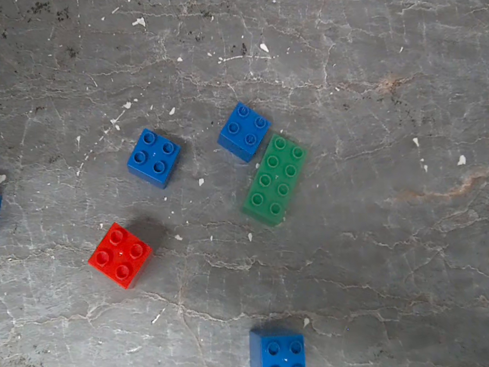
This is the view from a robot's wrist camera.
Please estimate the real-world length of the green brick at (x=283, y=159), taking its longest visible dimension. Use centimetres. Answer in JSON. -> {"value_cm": 6.6}
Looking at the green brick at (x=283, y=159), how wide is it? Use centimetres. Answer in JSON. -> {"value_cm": 3.2}
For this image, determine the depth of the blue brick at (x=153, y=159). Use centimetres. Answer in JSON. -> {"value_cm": 28.3}
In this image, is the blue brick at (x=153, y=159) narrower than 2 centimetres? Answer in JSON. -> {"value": false}
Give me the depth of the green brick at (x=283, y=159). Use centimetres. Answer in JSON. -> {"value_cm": 29.7}
